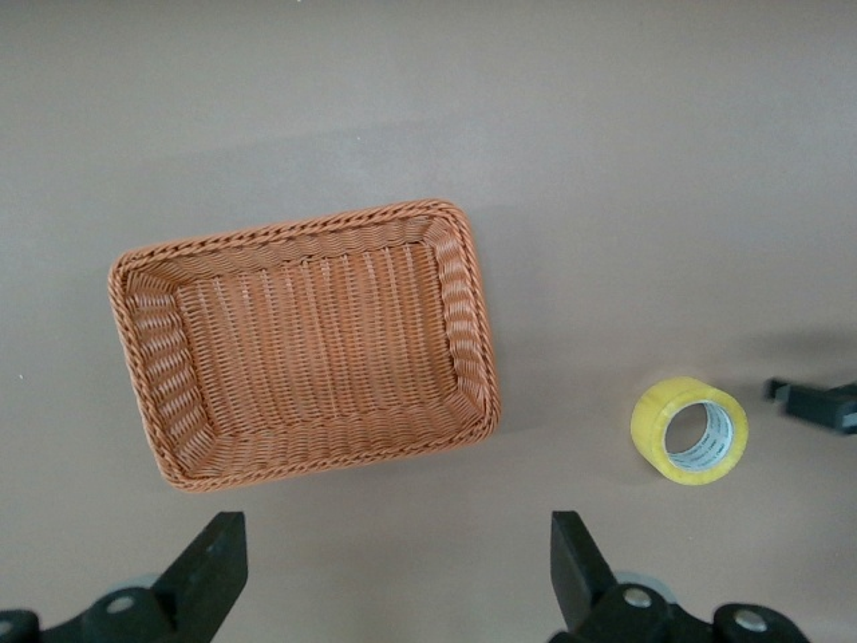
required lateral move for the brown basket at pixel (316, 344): Left
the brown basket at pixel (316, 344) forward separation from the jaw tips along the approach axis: 0.388 meters
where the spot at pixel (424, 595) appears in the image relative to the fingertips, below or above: Below
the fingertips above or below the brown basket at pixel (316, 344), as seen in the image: Below
